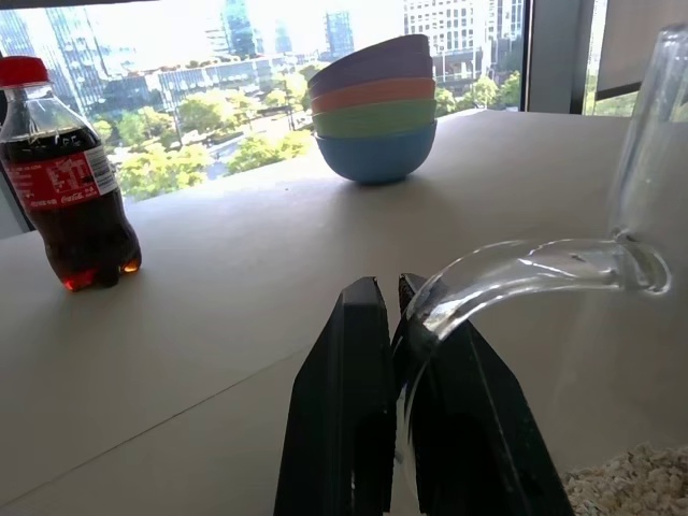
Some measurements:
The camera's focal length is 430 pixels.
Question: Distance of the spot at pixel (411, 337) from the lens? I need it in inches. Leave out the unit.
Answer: 2.9

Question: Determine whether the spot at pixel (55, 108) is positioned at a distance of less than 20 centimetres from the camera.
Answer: No

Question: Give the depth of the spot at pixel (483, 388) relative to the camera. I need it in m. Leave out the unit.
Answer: 0.065

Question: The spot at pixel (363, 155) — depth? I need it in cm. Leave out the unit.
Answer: 40.5

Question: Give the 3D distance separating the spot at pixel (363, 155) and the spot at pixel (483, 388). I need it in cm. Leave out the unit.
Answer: 36.1

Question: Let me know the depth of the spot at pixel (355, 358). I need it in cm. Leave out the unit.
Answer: 6.7

